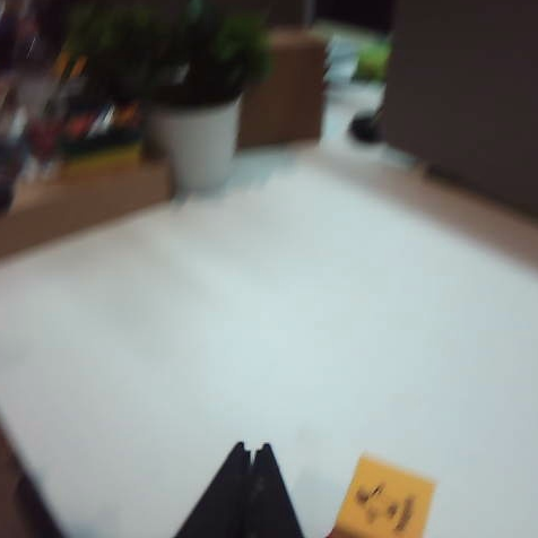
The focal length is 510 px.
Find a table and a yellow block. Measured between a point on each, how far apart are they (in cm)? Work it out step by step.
Table: pixel (275, 336), depth ~ 55.4 cm
Yellow block: pixel (387, 502), depth ~ 30.0 cm
Difference across the image ~ 10.0 cm
Depth difference = 55.4 - 30.0 = 25.4 cm
Total distance = sqrt(difference across the image**2 + depth difference**2) = sqrt(10.0**2 + 25.4**2) = 27.3 cm
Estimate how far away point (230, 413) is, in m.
0.473
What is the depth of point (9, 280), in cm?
62.3
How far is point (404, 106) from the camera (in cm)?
84.2
